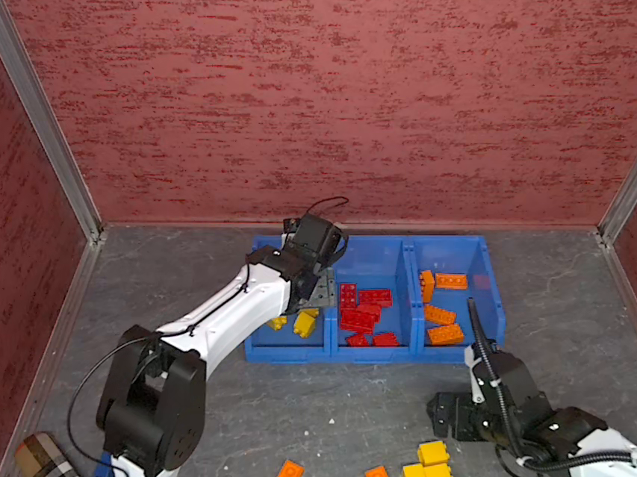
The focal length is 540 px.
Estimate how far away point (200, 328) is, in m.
0.566
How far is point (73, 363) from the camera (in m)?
1.034
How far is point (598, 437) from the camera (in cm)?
59.3
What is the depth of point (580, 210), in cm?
123.5
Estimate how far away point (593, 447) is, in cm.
58.3
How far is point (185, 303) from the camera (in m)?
1.105
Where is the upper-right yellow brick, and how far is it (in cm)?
(431, 453), 88.3 cm
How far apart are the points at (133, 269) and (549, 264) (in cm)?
90.3
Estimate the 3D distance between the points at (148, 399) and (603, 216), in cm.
110.8
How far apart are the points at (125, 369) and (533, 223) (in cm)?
102.8
